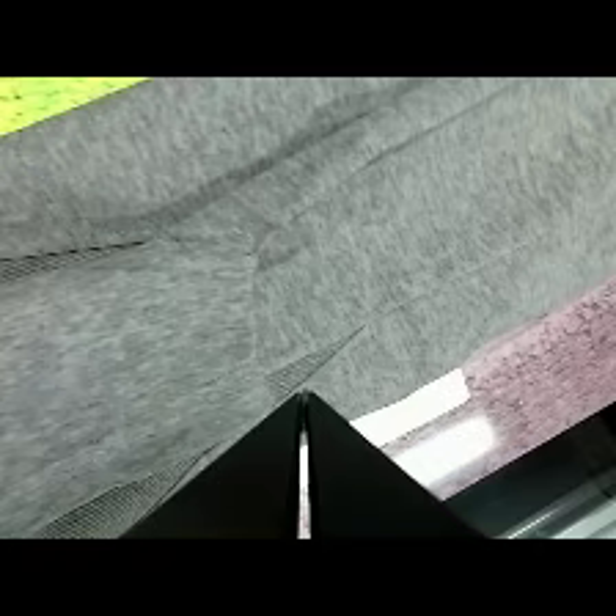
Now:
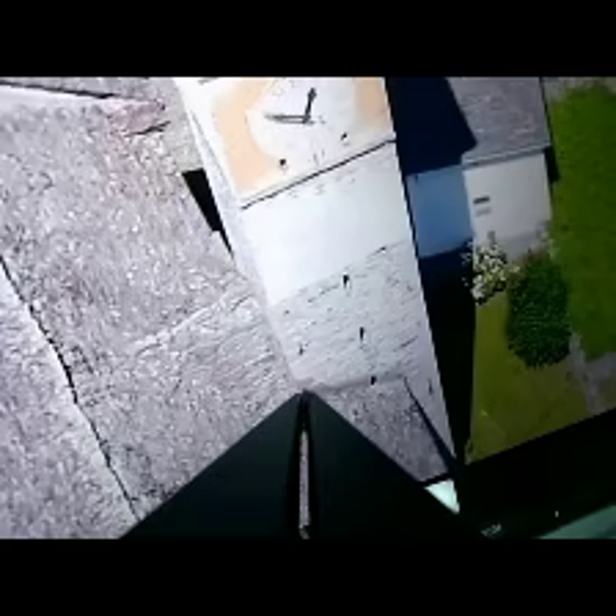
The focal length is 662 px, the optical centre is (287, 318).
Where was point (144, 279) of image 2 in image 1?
out of view
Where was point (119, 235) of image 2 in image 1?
out of view
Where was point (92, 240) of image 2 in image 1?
out of view
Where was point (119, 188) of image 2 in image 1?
out of view
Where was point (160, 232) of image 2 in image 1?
out of view
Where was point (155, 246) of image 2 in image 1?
out of view
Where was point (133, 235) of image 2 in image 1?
out of view
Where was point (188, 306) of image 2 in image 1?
out of view
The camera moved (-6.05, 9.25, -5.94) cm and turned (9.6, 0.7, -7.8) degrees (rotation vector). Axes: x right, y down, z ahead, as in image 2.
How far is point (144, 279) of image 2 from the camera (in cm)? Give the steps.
In image 1: out of view, so can't triangulate
Depth ~ 13.0 cm
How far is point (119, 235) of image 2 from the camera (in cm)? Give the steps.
In image 1: out of view, so can't triangulate
Depth ~ 12.7 cm
